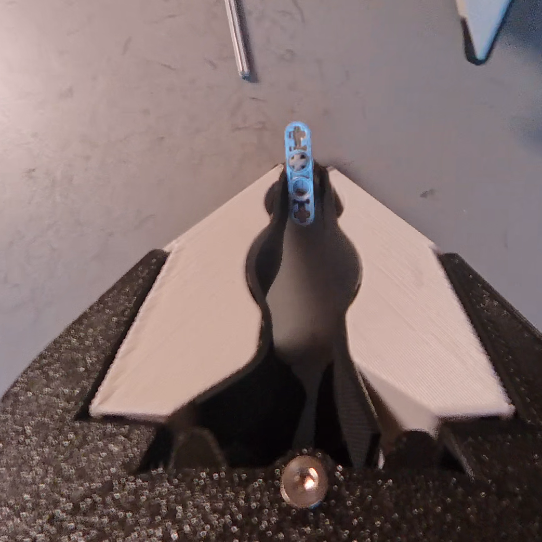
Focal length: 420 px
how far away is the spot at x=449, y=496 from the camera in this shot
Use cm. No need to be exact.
5 centimeters
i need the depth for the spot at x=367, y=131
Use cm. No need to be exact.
15 centimeters
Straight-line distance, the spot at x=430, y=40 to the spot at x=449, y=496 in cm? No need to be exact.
17 centimeters
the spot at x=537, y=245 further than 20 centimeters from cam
No
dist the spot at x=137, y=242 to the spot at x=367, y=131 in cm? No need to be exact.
9 centimeters
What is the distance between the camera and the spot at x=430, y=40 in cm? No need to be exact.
16 centimeters
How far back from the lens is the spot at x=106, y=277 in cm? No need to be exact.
15 centimeters
